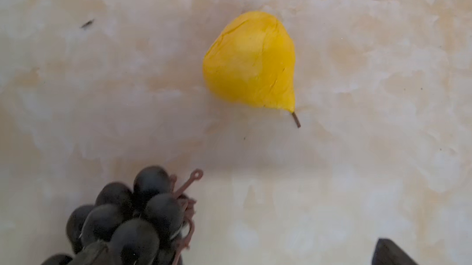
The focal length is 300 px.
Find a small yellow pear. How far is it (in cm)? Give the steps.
Position in the image: (249, 59)
Edge pixels: (210, 48), (294, 67)
Apparent span = sqrt((294 - 210)^2 + (67 - 48)^2) = 86 px
Actual span: about 4.7 cm
Depth = focal length * actual span / apparent span = 300 * 4.7 / 86 = 16.4 cm
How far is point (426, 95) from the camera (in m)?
0.20
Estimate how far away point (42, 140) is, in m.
0.18
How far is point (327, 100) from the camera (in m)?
0.20
